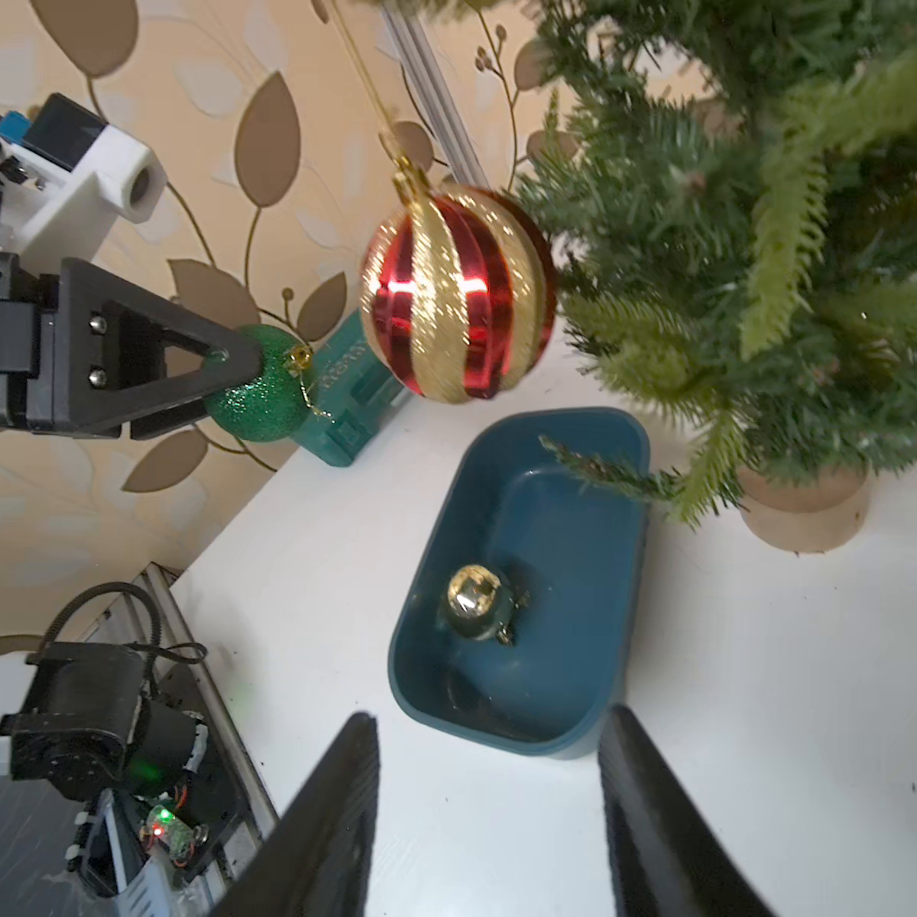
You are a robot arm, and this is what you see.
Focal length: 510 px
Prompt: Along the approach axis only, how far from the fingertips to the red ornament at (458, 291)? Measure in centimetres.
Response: 11.4

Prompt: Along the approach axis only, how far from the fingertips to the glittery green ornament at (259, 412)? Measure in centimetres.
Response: 16.4

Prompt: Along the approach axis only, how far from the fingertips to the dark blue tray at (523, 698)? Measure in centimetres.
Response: 19.6

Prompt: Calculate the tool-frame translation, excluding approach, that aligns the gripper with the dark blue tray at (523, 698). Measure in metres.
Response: 0.031 right; 0.229 down

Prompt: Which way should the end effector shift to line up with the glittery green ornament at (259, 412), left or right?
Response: left

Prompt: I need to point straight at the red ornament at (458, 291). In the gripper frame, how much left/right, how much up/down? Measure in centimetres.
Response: 0.8 left; 5.5 up

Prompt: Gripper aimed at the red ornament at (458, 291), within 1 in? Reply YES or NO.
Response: NO.

